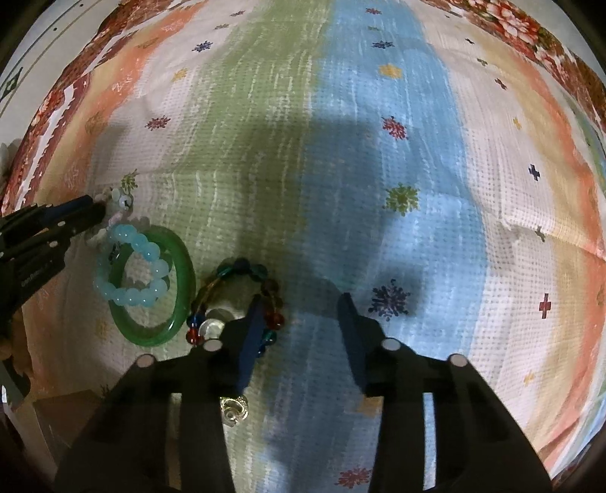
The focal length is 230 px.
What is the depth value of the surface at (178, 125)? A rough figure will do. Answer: 0.15 metres.
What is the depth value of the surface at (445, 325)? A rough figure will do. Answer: 0.11 metres.
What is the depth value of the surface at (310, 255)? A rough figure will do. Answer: 0.12 metres.
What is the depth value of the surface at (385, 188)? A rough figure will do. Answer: 0.12 metres.
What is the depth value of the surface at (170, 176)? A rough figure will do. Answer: 0.14 metres.
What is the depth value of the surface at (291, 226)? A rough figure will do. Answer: 0.12 metres.
